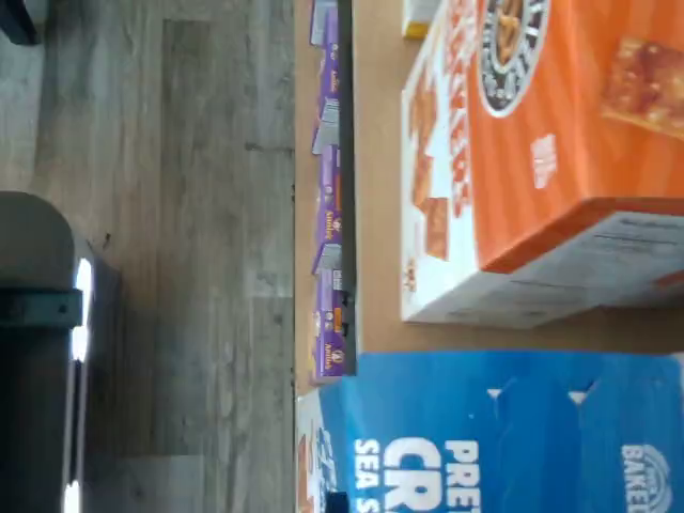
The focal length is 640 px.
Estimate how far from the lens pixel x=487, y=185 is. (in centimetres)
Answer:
22.1 cm
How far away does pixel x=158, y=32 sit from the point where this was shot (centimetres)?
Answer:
115.5 cm
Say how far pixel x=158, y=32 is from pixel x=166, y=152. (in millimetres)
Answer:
228 mm
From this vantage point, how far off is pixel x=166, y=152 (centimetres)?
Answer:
110.7 cm
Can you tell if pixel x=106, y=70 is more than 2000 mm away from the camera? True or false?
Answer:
False
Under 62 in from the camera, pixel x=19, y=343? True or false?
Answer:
True
